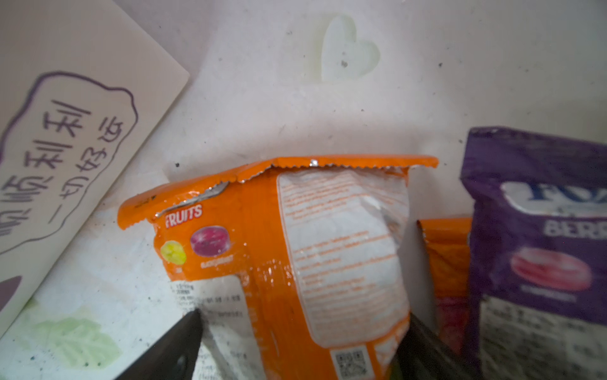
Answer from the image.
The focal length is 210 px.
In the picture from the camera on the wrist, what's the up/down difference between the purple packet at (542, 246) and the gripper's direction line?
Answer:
up: 4.4 centimeters
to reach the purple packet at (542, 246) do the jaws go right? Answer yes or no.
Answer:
yes
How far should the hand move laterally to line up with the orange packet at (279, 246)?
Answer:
left: 0.5 centimeters
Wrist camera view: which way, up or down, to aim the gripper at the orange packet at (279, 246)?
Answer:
up
